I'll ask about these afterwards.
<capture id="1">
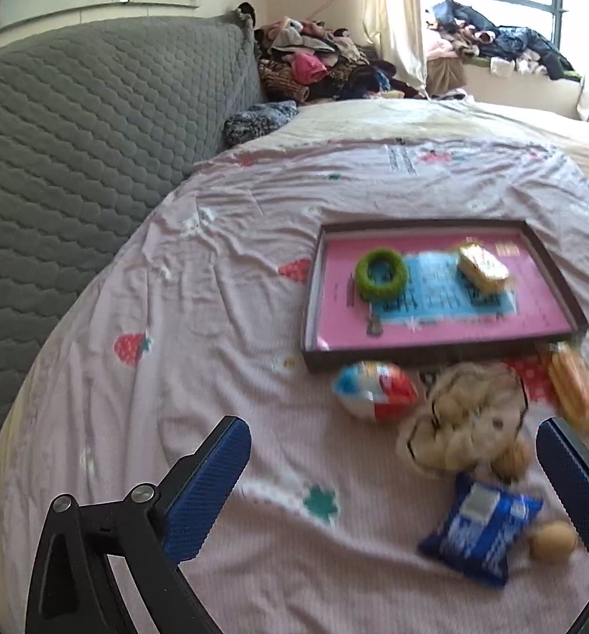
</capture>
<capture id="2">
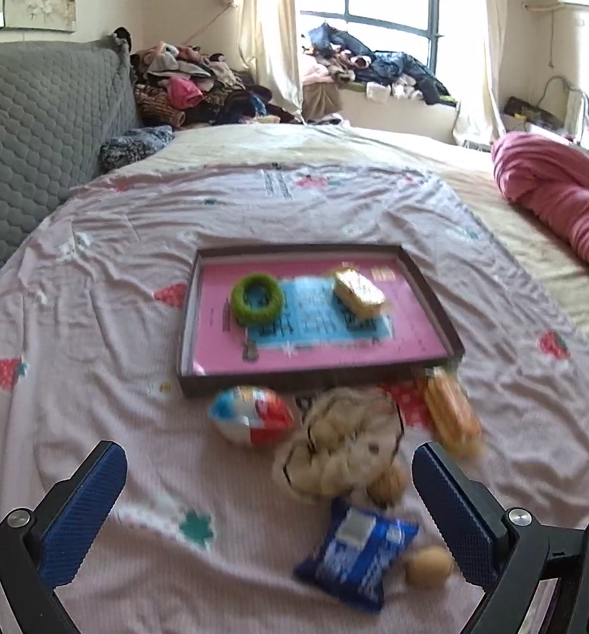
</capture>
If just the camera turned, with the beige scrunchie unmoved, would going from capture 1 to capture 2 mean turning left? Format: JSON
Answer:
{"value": "no"}
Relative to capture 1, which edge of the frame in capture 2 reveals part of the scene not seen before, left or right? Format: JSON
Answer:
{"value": "right"}
